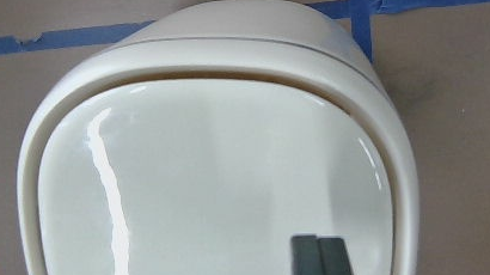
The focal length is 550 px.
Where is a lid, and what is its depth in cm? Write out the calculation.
Position in the image: (179, 184)
Edges: (40, 235), (383, 170)
Apparent size = sqrt((383 - 40)^2 + (235 - 170)^2) = 349 px
Real size ≈ 11.2 cm
Depth = focal length * real size / apparent size = 550 * 11.2 / 349 = 17.7 cm
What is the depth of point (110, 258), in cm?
17.8
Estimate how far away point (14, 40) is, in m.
0.30
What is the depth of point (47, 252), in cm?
18.0
